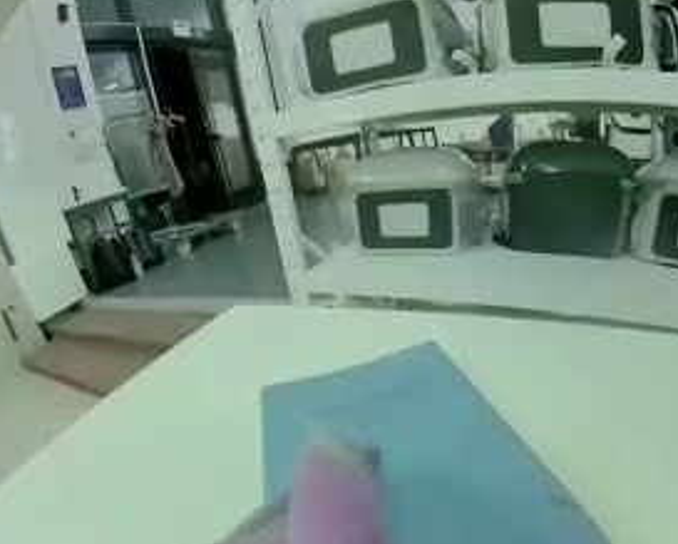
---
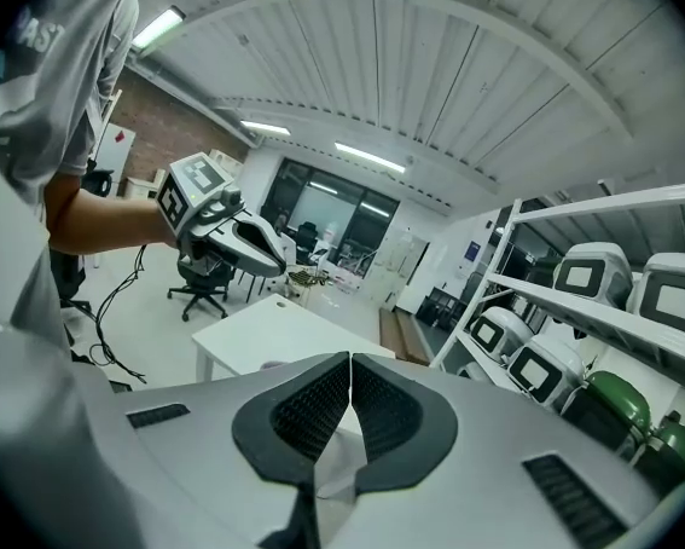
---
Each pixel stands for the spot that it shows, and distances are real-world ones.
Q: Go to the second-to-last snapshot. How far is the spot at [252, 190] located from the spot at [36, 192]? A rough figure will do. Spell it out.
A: Three hundred seven centimetres.
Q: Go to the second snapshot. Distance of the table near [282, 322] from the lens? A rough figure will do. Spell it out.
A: Eighty-six centimetres.
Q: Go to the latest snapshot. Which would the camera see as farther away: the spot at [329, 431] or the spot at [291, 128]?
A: The spot at [291, 128].
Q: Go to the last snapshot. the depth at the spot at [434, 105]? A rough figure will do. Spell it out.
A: One hundred thirty-three centimetres.
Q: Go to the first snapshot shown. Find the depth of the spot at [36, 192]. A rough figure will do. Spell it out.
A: Two hundred seventy centimetres.
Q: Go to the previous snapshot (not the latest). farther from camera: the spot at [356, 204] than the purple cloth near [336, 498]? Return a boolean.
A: True
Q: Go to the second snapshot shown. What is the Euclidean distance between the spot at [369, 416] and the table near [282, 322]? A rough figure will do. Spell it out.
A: Eighty-five centimetres.
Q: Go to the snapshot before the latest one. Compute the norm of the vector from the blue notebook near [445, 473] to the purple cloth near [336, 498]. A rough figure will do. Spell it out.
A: Twelve centimetres.
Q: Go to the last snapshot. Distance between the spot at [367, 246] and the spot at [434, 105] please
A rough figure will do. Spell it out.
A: Three hundred twenty-two centimetres.
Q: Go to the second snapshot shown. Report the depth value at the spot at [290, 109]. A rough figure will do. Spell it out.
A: Two hundred thirty-one centimetres.
